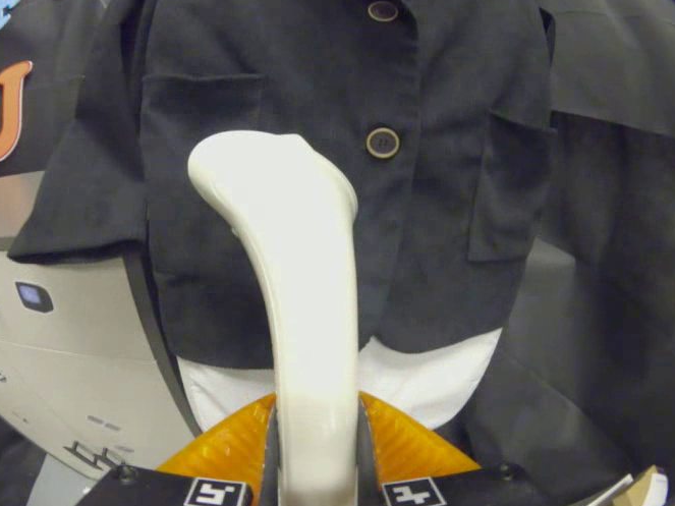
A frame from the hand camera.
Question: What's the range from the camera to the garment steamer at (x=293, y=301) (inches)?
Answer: 4.7 inches

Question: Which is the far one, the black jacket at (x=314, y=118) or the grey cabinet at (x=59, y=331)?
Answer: the grey cabinet

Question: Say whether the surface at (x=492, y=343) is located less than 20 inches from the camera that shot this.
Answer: yes

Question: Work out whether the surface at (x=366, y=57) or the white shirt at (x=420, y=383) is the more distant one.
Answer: the white shirt at (x=420, y=383)

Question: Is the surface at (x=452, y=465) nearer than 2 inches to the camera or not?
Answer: no

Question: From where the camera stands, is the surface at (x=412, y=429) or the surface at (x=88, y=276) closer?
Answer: the surface at (x=412, y=429)

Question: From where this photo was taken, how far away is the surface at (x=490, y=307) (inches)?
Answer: 11.1 inches

